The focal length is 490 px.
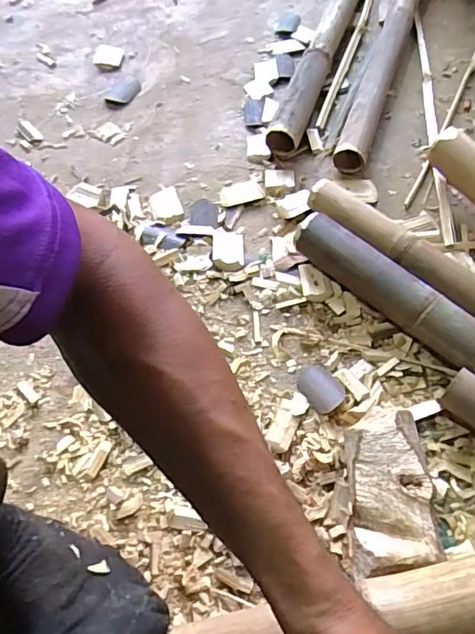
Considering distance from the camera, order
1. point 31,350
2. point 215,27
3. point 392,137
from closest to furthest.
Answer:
point 31,350 → point 392,137 → point 215,27

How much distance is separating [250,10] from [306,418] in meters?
0.823

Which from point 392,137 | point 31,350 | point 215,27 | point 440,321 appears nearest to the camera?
point 440,321

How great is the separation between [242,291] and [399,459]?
0.275m

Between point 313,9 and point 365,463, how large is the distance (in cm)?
87.0

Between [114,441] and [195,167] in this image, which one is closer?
[114,441]

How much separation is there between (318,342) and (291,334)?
0.034 metres

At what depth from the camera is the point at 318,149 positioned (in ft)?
2.374

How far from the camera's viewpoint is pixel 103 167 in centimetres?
74.8

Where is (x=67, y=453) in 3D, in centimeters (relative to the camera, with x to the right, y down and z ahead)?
(-17.7, 14.3, 54.3)

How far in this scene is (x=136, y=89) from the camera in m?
0.834

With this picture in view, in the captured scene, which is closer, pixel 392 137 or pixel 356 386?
pixel 356 386

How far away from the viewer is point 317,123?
2.465 ft

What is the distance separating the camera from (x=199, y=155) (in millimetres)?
741

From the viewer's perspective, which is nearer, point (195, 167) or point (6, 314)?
point (6, 314)

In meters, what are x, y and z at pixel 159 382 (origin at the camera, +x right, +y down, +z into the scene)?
(-0.040, 0.034, 0.266)

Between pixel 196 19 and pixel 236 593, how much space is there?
3.076ft

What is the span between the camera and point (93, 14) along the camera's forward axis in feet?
3.081

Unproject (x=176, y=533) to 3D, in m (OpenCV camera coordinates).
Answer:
(-0.058, 0.213, 0.499)

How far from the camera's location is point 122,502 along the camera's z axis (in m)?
0.516

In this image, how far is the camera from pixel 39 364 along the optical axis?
0.597m

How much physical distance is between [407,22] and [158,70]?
17.79 inches

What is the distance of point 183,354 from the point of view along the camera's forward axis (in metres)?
0.273
